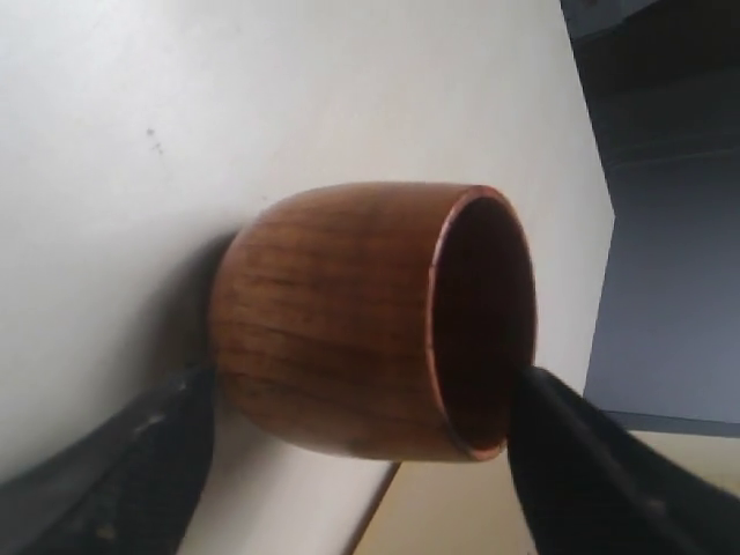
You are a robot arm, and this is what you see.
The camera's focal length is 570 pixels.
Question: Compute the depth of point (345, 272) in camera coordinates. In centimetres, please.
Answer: 12.4 cm

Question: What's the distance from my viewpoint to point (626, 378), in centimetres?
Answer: 83.2 cm

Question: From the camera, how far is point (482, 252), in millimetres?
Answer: 165 mm

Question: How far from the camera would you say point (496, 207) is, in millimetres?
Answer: 148 mm

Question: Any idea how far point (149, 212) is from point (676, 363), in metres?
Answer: 0.840 m

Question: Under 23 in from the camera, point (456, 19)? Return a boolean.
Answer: true

